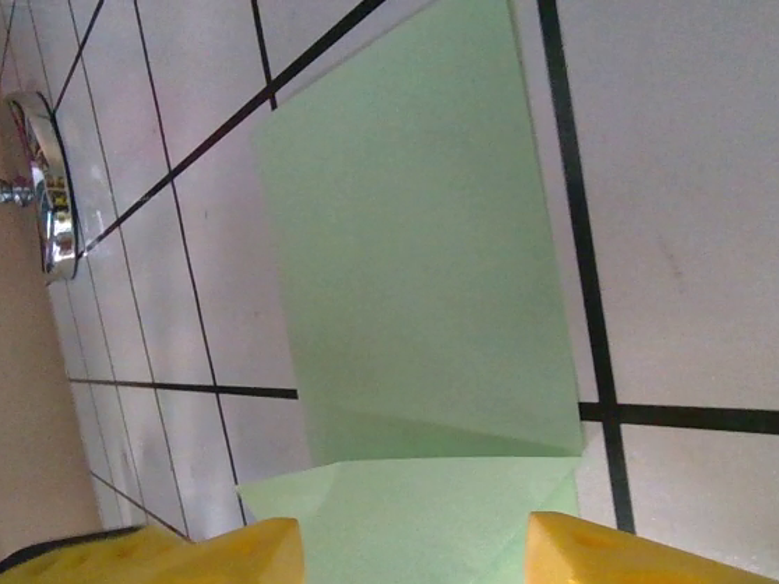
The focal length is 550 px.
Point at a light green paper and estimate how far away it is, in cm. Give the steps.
Location: (429, 334)
Opposite edges: (376, 42), (451, 456)
Size in pixels = √((451 − 376)² + (456 − 42)²) = 421 px
Physical size ≈ 10.5 cm
Distance = focal length × physical size ÷ size in pixels = 550 × 10.5 ÷ 421 = 13.7 cm
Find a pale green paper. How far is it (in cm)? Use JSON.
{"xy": [413, 551], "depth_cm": 15.8}
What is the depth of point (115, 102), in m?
0.29
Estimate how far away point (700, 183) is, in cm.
8.6
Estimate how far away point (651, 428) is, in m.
0.10
